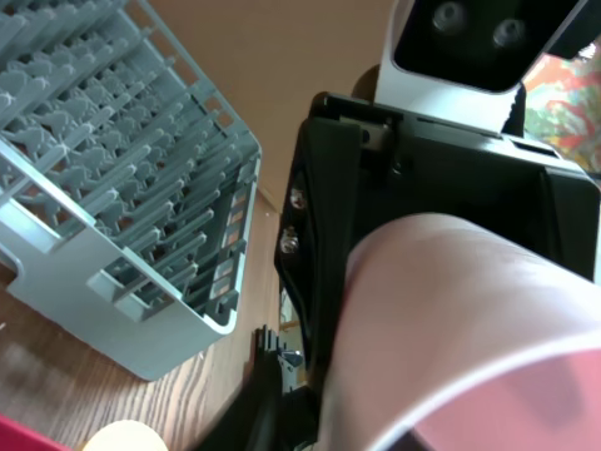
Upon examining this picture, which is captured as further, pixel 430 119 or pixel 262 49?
pixel 262 49

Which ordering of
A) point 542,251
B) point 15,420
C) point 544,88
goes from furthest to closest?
point 544,88 > point 15,420 > point 542,251

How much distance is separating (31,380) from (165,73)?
52.3 centimetres

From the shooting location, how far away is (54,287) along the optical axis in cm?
34.0

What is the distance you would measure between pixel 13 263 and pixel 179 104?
425 mm

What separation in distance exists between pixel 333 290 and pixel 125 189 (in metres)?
0.457

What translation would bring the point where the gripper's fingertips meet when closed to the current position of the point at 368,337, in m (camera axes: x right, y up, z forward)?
(0.010, 0.014, -0.022)

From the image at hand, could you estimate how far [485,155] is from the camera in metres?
0.140

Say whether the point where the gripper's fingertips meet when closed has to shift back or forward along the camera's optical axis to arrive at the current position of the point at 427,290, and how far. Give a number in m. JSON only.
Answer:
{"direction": "back", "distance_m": 0.020}

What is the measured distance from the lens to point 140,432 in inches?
10.90

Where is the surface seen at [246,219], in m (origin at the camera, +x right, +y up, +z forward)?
(-0.073, 0.008, 0.551)

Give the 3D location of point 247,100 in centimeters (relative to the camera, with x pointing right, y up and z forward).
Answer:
(-10.0, 23.5, 77.2)

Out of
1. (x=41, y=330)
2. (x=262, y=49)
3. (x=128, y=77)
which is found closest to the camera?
(x=41, y=330)

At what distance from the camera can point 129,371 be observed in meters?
0.399

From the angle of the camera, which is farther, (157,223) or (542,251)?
(157,223)

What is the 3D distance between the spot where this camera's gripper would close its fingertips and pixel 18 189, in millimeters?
296

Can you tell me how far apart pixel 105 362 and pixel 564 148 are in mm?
2941

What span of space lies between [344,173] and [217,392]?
0.437 m

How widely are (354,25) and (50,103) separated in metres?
0.505

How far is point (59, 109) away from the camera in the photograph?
48.0 cm

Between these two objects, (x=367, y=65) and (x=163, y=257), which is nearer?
(x=163, y=257)

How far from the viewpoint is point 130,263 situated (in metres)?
0.334

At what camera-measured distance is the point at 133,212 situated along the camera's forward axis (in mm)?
484

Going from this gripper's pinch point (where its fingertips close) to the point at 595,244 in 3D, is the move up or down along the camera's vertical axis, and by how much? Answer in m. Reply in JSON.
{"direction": "up", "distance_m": 0.028}

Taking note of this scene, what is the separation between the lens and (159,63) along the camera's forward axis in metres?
0.678

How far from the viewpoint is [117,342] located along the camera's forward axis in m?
0.376

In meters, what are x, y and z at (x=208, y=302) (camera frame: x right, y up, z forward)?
(-0.100, -0.084, 0.449)
